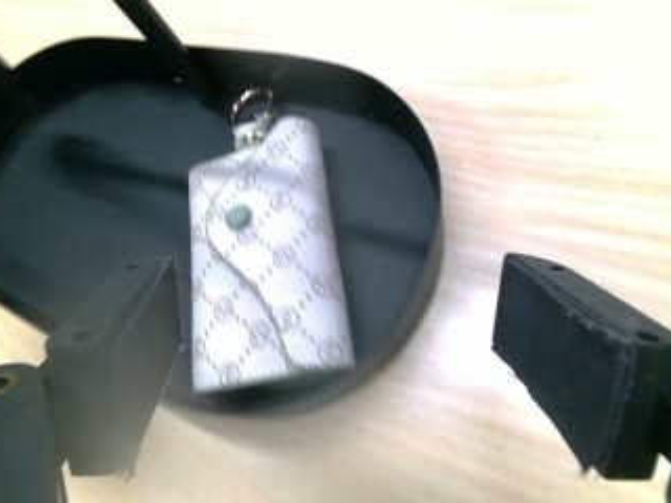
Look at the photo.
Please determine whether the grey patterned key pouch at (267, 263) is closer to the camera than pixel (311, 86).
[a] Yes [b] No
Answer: a
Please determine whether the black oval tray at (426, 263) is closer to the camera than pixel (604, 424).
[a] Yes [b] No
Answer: b
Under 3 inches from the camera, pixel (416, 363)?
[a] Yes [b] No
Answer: b
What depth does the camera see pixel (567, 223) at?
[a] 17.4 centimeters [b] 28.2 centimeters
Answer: a
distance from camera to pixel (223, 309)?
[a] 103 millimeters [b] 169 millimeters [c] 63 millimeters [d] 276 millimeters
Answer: b
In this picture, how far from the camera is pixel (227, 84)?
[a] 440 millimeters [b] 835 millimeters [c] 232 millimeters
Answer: c
